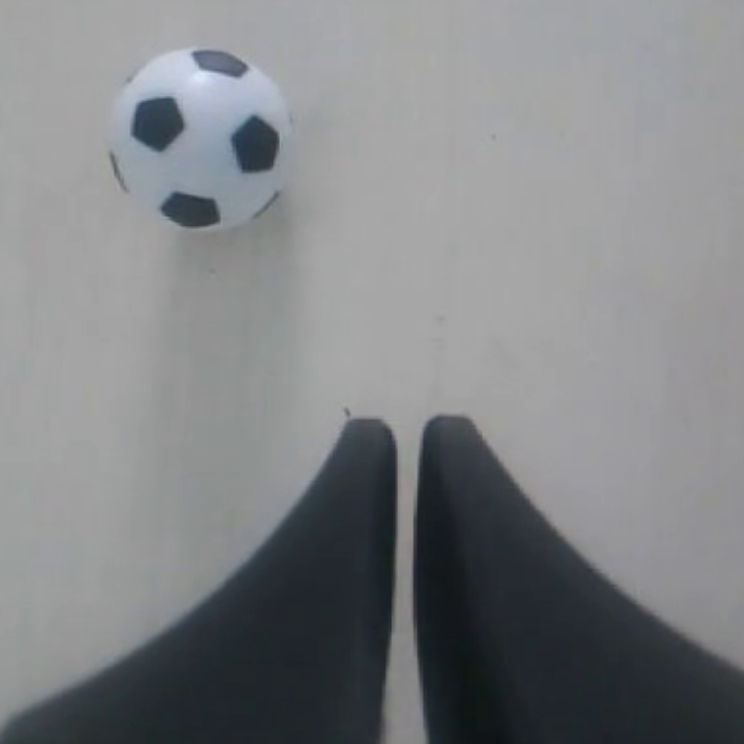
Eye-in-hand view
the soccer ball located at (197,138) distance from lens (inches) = 7
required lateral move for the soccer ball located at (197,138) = left
